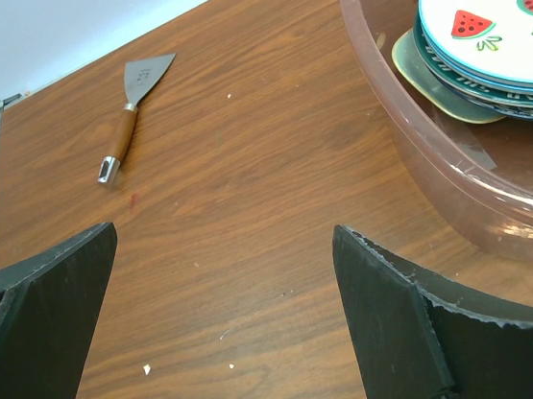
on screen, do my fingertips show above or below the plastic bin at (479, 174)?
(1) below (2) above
1

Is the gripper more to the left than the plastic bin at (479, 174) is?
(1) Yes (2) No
1

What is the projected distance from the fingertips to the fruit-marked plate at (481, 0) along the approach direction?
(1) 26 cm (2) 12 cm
1

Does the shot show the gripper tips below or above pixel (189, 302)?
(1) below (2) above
2

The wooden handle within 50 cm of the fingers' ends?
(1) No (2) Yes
2

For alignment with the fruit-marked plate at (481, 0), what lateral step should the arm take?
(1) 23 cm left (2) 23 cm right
2

